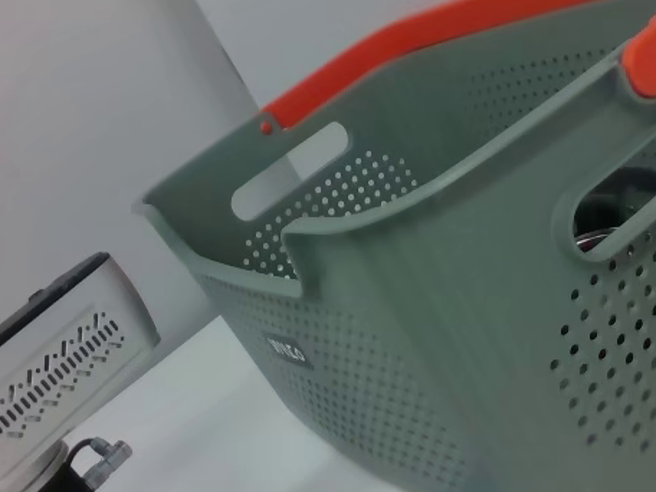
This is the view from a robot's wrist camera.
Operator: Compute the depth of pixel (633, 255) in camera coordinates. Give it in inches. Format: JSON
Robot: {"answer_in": 14.0}
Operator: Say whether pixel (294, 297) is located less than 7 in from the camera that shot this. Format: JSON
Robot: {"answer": false}
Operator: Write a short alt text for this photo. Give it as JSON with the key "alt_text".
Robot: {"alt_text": "A tilted close-up of a large plastic basket on a white surface, with part of a slotted device at the left."}
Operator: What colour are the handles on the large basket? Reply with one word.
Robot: Orange
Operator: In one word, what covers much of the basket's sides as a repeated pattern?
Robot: Holes
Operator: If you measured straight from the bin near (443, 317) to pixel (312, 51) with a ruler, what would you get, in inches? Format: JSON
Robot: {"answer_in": 19.8}
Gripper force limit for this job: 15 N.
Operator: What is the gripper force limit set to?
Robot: The gripper force limit is set to 15 N.
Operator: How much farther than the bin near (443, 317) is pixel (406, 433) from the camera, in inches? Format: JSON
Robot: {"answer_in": 3.1}
